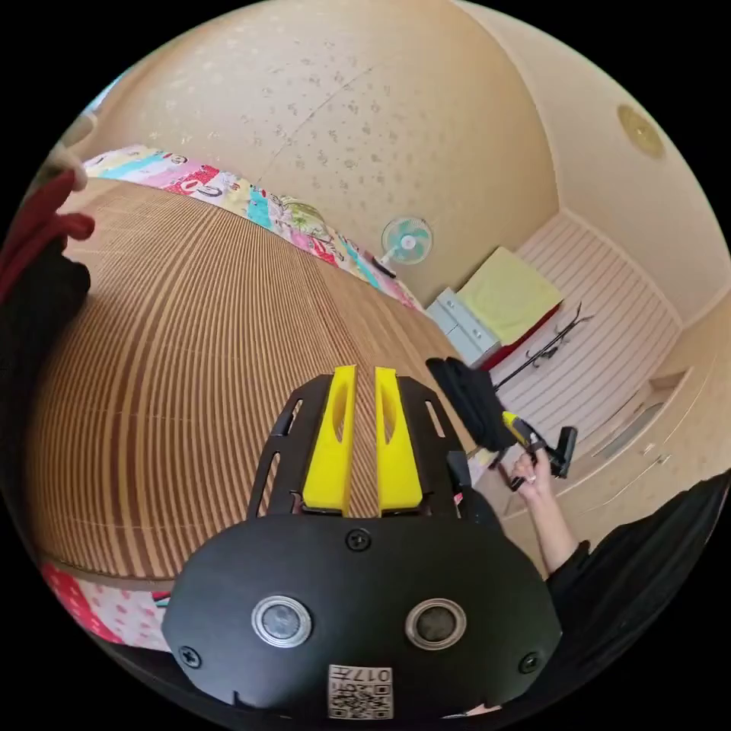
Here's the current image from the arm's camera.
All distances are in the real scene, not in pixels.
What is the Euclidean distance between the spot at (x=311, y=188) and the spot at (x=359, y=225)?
Approximately 0.43 m
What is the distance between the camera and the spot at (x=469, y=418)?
Approximately 0.56 m
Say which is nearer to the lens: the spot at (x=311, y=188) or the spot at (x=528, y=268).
The spot at (x=311, y=188)
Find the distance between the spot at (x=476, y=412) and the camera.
Approximately 0.60 m
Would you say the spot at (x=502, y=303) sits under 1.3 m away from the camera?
No
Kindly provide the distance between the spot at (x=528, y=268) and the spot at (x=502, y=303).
Approximately 0.51 m
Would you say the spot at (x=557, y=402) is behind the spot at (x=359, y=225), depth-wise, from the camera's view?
Yes
